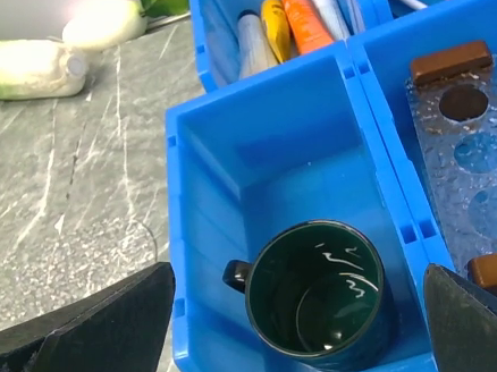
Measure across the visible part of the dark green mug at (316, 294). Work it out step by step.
Actual span ≈ 9.9 cm
Edge pixels: (284, 230), (355, 368)
Span in pixels = √((355 - 284)² + (368 - 230)²) = 155 px
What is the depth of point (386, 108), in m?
0.291
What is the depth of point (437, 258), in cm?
23.3
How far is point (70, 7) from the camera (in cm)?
62.6
